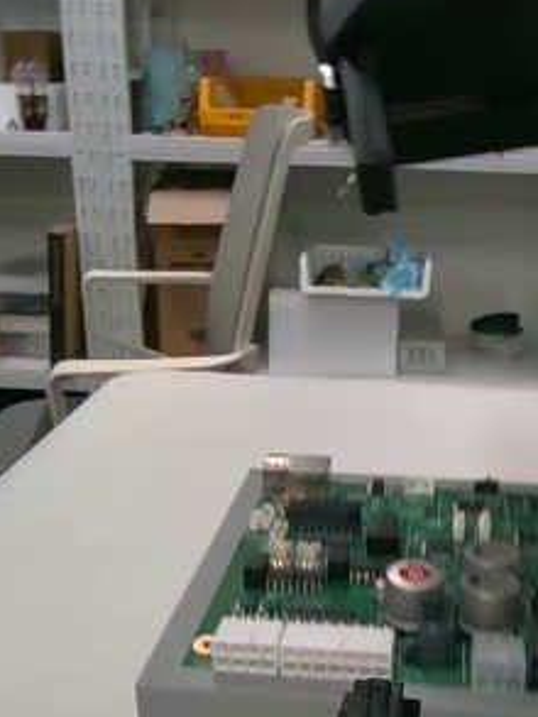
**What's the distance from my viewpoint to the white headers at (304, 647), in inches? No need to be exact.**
Roughly 10 in

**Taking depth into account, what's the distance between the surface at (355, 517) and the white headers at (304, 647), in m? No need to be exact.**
Roughly 0.09 m

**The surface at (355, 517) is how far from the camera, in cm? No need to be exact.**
Roughly 35 cm

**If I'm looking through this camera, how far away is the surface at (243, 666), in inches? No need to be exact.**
Roughly 11 in

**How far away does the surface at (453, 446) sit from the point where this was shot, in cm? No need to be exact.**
Roughly 84 cm

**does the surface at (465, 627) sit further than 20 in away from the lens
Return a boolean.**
False

